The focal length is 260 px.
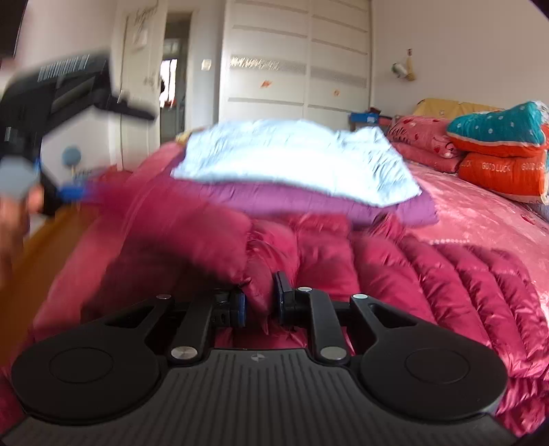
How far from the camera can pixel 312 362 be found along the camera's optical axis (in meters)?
0.055

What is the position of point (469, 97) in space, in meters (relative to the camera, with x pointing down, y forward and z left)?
(-0.958, 1.269, -1.499)

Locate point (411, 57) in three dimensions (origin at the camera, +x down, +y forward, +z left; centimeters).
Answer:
(-153.8, 167.5, -131.0)

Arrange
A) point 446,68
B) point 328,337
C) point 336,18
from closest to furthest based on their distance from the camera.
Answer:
point 328,337
point 446,68
point 336,18

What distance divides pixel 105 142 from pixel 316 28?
2.319 metres

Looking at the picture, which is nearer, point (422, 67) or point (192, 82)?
point (422, 67)

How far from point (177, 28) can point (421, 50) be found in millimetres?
2480

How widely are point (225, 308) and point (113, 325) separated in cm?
4.3

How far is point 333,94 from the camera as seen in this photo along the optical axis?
2.186m

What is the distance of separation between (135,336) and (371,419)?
2.49 inches

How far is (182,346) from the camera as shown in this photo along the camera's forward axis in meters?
0.061

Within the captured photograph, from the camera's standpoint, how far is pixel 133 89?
1.881 m

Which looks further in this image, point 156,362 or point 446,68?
point 446,68

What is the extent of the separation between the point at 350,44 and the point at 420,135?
149.2 centimetres

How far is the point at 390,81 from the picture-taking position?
1.995 m

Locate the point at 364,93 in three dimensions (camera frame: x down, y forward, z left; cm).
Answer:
(-138.2, 225.3, -99.5)

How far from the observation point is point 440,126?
3.825 ft

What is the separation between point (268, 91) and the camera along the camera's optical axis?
2042mm

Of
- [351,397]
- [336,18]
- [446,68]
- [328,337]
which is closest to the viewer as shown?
[351,397]

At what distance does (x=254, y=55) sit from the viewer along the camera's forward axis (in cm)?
189.5

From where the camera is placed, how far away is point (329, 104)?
87.30 inches

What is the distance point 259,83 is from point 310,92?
488 millimetres
